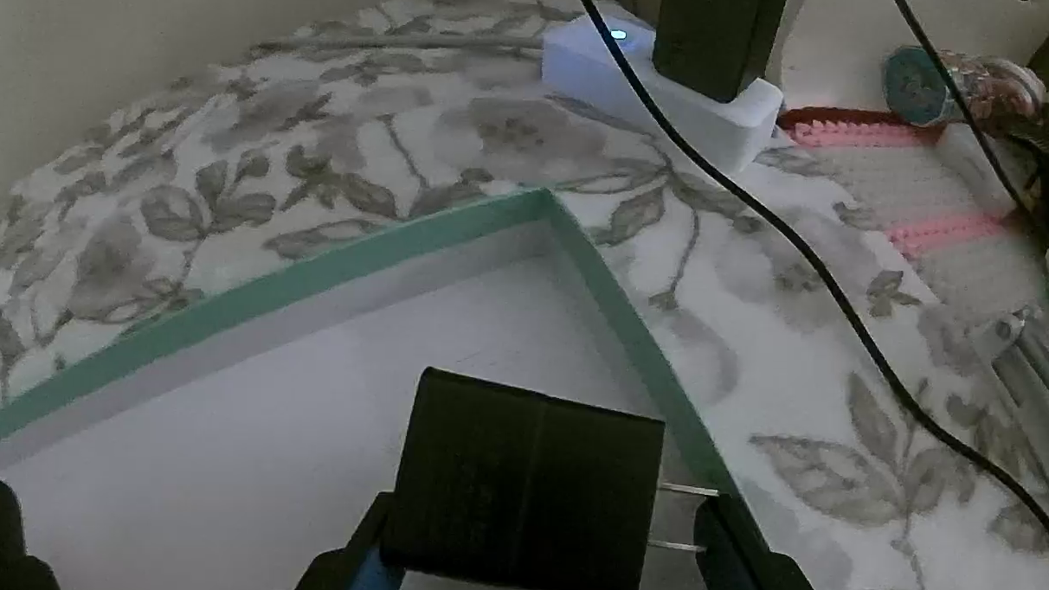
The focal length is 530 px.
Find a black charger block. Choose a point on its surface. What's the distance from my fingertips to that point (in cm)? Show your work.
Where the fingertips would meet: at (551, 507), depth ≈ 12.9 cm
Black charger block: at (517, 486), depth ≈ 9.9 cm
Ahead = object depth - fingertip depth = 9.9 - 12.9 = -3.0 cm
Right of the fingertips ≈ -0.7 cm
Down from the fingertips ≈ -1.3 cm
Distance = √(ahead² + right² + down²) = √((-3.0)² + (-0.7)² + (-1.3)²) = 3.3 cm
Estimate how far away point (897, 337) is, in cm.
17.3
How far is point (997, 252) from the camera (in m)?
0.220
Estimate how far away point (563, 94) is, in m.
0.244
